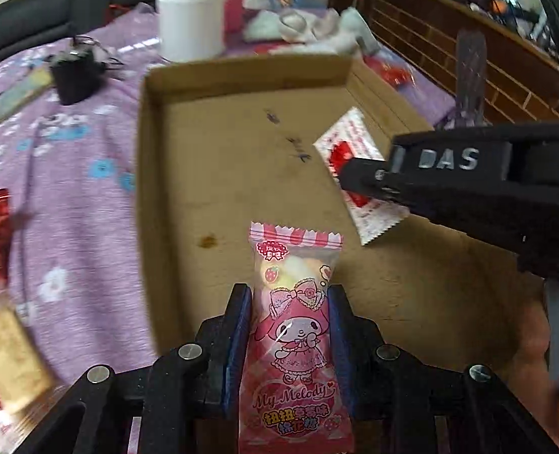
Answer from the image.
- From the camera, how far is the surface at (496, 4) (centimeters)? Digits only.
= 55.8
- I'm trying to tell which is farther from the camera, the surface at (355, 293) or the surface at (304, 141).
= surface at (304, 141)
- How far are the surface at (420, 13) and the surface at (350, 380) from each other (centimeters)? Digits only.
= 112.9
